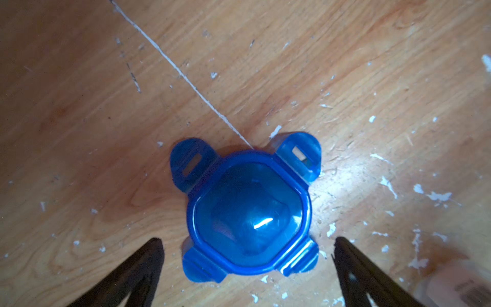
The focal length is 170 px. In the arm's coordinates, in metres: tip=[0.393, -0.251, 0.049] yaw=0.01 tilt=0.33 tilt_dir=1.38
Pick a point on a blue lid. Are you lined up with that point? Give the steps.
Blue lid: pixel (249, 206)
Where the gripper would land: (246, 222)
Offset right in the picture: about 0.002 m
Offset up in the picture: about 0.011 m
Picture right, in the arm's axes = (cos(yaw), sin(yaw)) = (cos(0.01), sin(0.01)) = (1.000, 0.010)
Picture up, in the arm's axes = (-sin(yaw), cos(yaw)) = (-0.010, 1.000)
Move = offset right * picture right + offset up * picture up = 0.002 * (1.000, 0.010) + 0.011 * (-0.010, 1.000) = (0.002, 0.011) m
New position = tip + move = (0.393, -0.251) + (0.002, 0.011) = (0.395, -0.240) m
Length of the move = sqrt(0.002^2 + 0.011^2) = 0.011 m
Lined up (within 0.02 m)? 0.011 < 0.02, so yes
